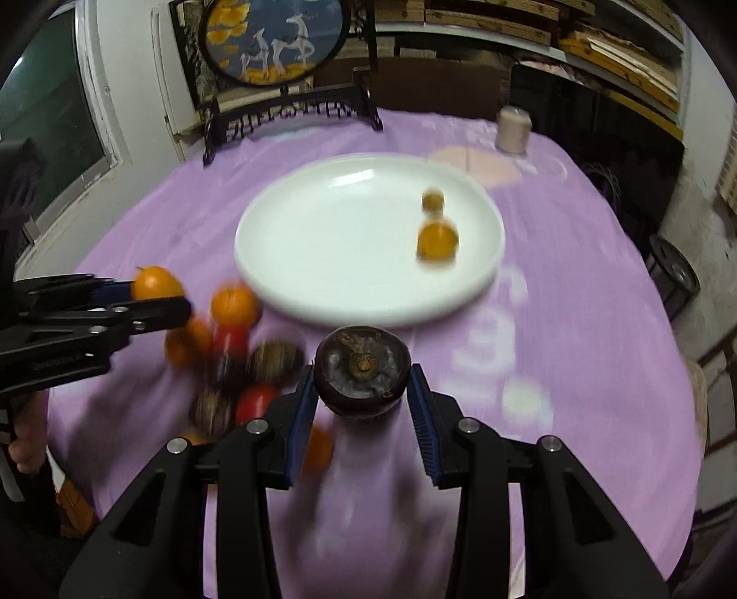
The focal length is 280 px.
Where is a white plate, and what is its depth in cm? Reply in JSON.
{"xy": [326, 244], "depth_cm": 26.9}
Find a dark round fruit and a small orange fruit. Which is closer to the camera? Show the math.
Dark round fruit: at (362, 365), depth: about 10.9 cm
Small orange fruit: at (155, 281), depth: about 13.6 cm
Compare the depths: 10.9 < 13.6
Closer to the camera: dark round fruit
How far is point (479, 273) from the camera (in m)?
0.205
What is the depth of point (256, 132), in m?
0.526
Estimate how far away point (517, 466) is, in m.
0.060
